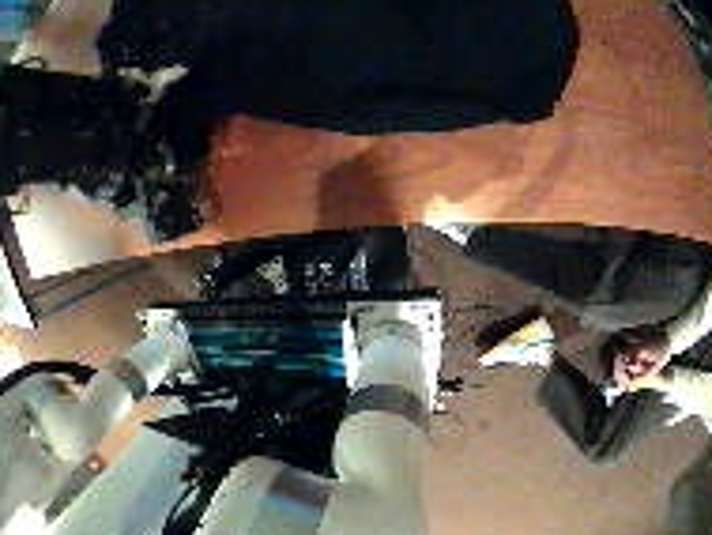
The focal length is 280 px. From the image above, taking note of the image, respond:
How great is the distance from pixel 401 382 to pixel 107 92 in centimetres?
38.6

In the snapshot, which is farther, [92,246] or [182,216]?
[92,246]

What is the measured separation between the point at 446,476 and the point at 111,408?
1819 millimetres

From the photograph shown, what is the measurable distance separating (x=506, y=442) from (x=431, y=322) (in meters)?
1.435

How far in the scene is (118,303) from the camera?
1.472 metres

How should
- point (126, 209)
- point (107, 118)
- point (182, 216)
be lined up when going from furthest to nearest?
point (182, 216) > point (126, 209) > point (107, 118)

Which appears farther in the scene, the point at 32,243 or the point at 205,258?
the point at 205,258

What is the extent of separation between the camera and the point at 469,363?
1206 millimetres

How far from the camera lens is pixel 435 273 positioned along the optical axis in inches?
43.66

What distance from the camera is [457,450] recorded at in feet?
4.517

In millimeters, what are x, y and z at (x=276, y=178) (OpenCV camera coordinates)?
(-87, -105, 319)

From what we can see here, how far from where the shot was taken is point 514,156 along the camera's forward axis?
0.891 feet

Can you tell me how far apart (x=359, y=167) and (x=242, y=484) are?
1.046 ft

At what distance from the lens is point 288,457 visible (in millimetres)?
355

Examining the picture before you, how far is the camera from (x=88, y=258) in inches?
16.42

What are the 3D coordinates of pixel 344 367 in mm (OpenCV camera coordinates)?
(-14, 161, 450)

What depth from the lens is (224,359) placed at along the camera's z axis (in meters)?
0.497

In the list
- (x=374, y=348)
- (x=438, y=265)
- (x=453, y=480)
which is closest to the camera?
(x=374, y=348)

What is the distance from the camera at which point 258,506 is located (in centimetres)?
15.4

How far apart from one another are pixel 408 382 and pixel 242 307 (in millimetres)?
297

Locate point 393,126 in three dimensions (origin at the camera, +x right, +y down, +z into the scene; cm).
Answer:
(4.2, -13.7, 27.3)

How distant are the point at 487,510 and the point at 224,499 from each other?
2240 millimetres

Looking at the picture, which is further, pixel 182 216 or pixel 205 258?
pixel 205 258
